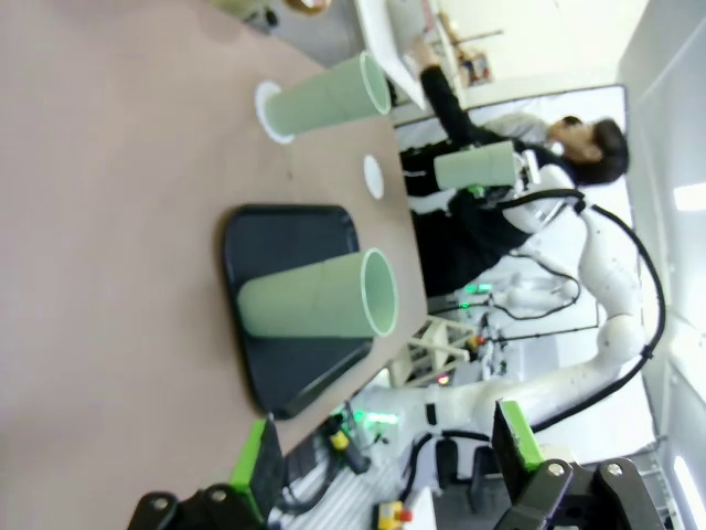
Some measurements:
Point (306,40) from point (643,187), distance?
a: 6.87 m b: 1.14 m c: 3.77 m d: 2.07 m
c
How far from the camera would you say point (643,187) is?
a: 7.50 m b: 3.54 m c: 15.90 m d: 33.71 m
b
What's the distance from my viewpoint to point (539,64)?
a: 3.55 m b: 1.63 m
a
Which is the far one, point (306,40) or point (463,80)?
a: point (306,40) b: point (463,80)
b
